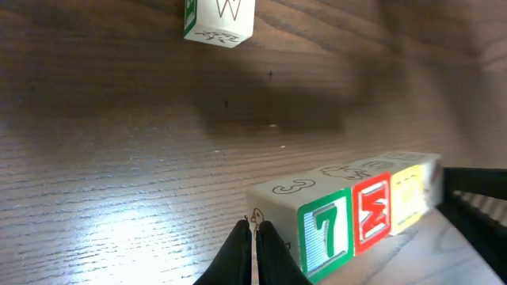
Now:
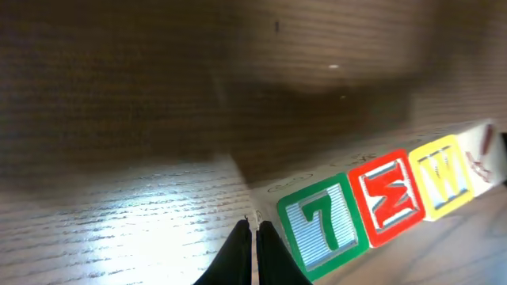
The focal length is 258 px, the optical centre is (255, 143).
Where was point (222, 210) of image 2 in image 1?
[192, 240]
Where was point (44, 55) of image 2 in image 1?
[65, 138]
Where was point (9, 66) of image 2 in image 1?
[42, 148]
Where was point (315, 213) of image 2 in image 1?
moved
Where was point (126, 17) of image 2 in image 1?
[120, 108]
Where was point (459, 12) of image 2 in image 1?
[369, 77]
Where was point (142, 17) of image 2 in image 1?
[131, 107]
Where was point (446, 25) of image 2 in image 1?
[360, 88]
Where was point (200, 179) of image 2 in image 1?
[174, 216]
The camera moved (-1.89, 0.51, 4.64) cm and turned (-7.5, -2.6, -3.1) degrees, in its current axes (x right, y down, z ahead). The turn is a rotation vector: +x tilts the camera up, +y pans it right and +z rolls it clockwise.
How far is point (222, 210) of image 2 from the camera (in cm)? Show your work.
Match in image 1: (192, 240)
Lens distortion: small
Corrected for the turn = (192, 240) rotated by (7.5, 2.6, 3.1) degrees = (202, 199)
Disparity in x = 202 − 222 = -20 px
Pixels from centre = 202 − 255 = -53 px
Depth = (focal length × move right − pixels from centre × move ahead) / disparity = (258 × (-1.89) − (-53) × 4.64) / (-20) = (-487.62 − (-245.92)) / (-20) = -241.7 / (-20) = 12.1 cm
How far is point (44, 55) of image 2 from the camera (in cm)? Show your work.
Match in image 1: (65, 138)
Lens distortion: small
Corrected for the turn = (65, 138) rotated by (7.5, 2.6, 3.1) degrees = (82, 95)
Disparity in y = 95 − 55 = 40 px
Pixels from centre = 95 − 143 = -48 px
Depth = (focal length × move down − pixels from centre × move ahead) / disparity = (258 × 0.51 − (-48) × 4.64) / 40 = (131.58 − (-222.72)) / 40 = 354.3 / 40 = 8.9 cm
